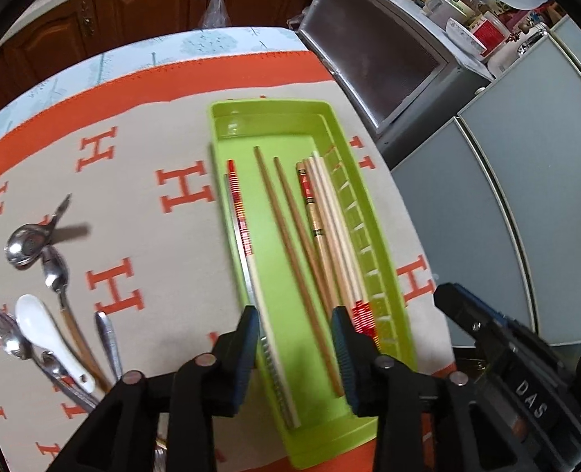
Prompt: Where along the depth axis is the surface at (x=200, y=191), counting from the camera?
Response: 0.210 m

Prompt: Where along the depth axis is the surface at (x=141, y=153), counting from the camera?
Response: 0.205 m

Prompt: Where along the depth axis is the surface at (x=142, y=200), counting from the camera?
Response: 0.193 m

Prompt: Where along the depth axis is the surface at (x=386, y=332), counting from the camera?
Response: 0.194 m

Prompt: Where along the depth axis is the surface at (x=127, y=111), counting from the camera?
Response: 0.213 m

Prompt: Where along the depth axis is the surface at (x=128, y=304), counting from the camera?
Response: 0.165 m

